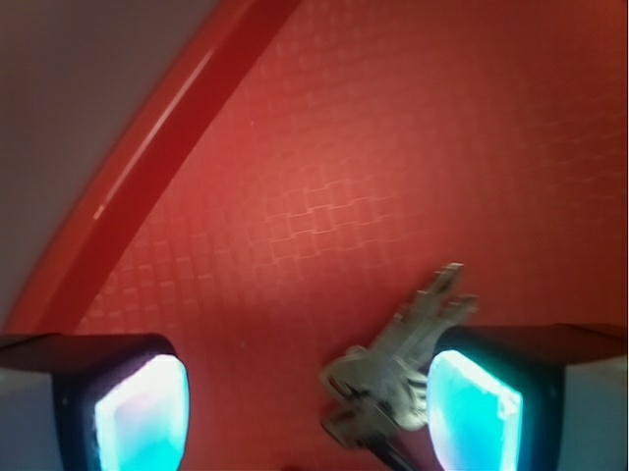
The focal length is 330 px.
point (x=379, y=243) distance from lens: 5.0 inches.
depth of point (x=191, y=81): 5.0 inches.
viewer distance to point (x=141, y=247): 5.2 inches.
